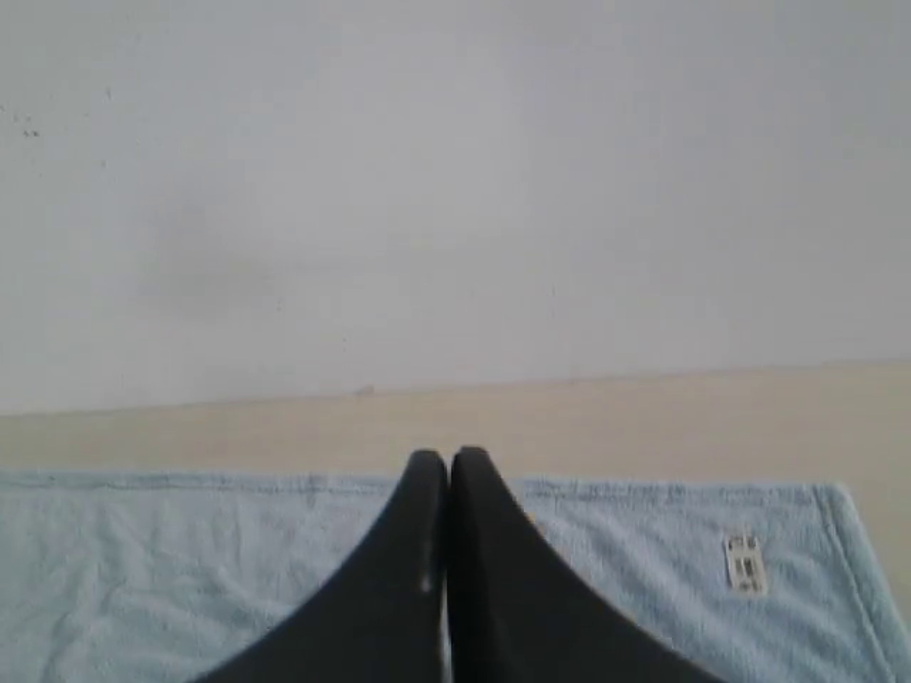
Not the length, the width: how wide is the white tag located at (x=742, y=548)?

That'd be about 2.3 cm.

